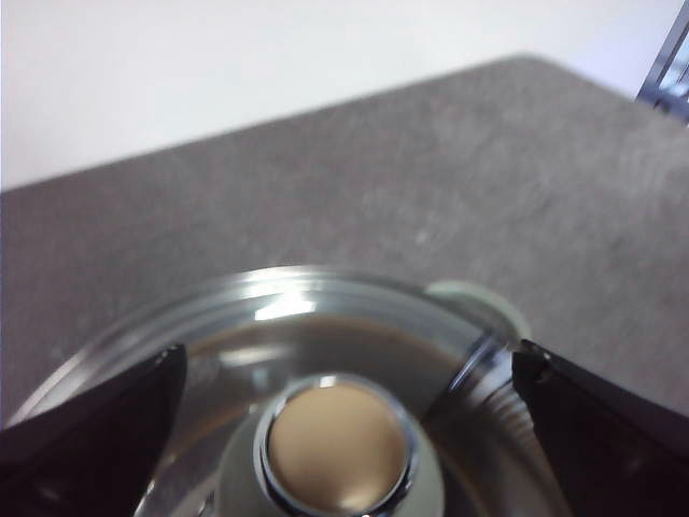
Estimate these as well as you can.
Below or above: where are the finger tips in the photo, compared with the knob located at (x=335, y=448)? Above.
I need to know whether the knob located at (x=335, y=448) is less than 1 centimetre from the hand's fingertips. No.
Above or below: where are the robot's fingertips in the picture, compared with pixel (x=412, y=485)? Above.
